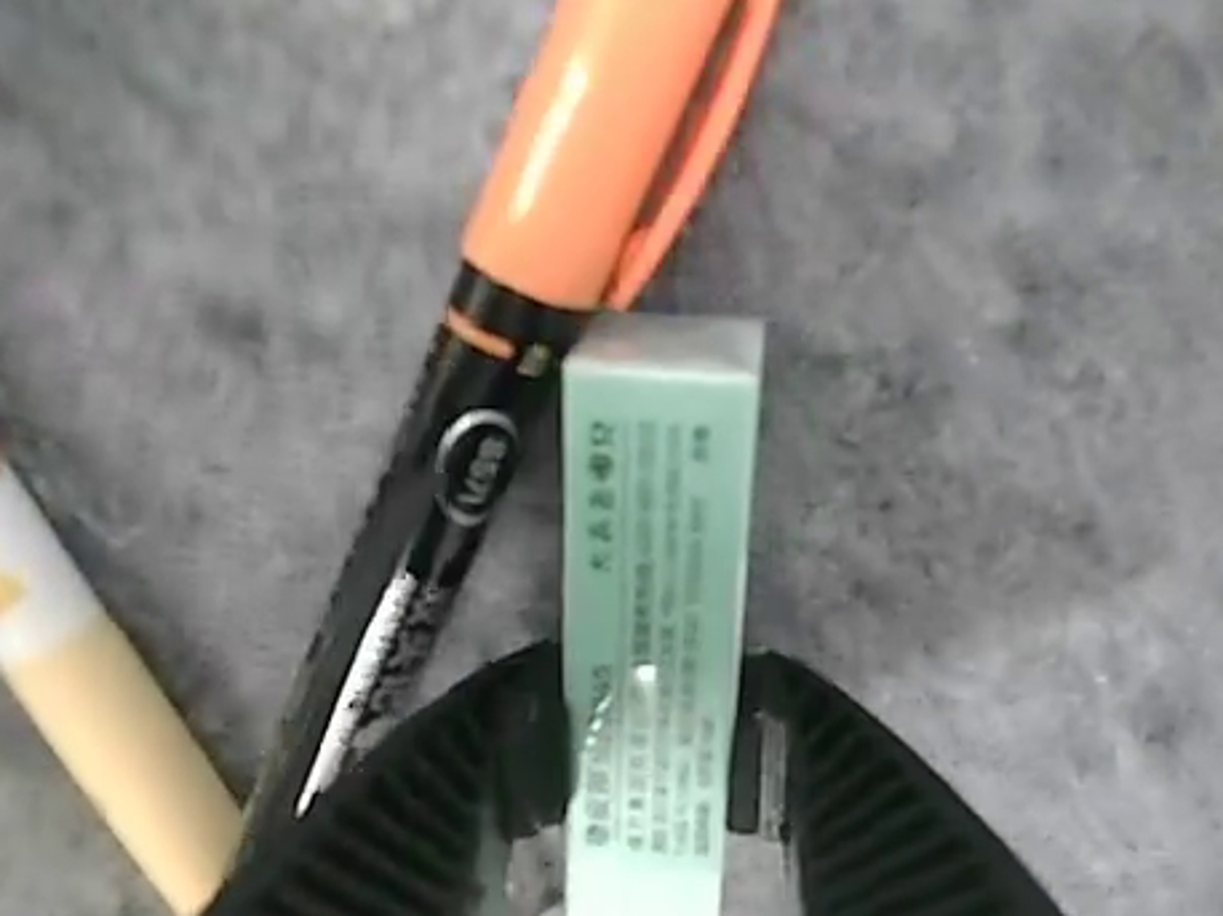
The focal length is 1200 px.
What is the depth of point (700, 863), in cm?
11.8
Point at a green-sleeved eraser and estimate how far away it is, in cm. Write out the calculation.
Position in the image: (655, 524)
Edges: (561, 616), (743, 628)
Size in the image = sqrt((743 - 561)**2 + (628 - 616)**2) = 182 px
Actual size ~ 1.7 cm
Distance = focal length * actual size / size in the image = 1200 * 1.7 / 182 = 11.2 cm
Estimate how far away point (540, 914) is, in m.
0.14
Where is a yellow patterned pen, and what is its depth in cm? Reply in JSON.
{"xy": [12, 628], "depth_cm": 12.1}
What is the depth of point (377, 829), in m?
0.10
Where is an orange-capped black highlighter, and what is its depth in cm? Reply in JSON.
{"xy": [639, 54], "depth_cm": 9.6}
